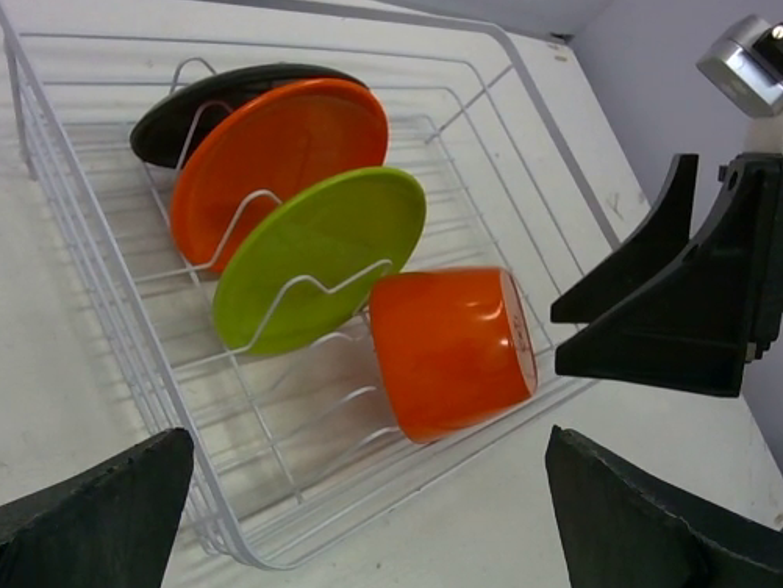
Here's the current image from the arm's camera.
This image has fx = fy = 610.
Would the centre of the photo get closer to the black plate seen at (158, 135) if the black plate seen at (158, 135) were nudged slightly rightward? Yes
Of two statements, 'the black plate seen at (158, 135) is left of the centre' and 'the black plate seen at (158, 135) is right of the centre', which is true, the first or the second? The first
